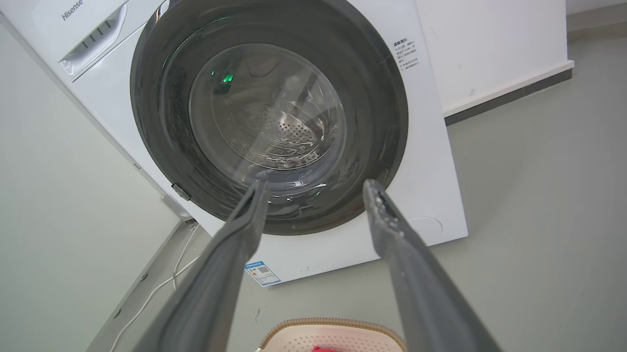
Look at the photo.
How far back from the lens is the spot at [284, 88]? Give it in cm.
44.4
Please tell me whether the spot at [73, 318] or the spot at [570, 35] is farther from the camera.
spot at [570, 35]
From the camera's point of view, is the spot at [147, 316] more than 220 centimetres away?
No
